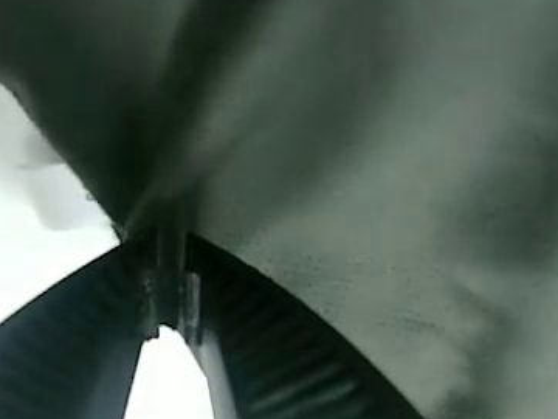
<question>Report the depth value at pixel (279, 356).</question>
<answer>approx. 3.9 inches</answer>
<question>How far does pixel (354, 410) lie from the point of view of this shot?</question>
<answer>approx. 3.6 inches</answer>
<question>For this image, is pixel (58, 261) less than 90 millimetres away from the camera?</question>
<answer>nope</answer>
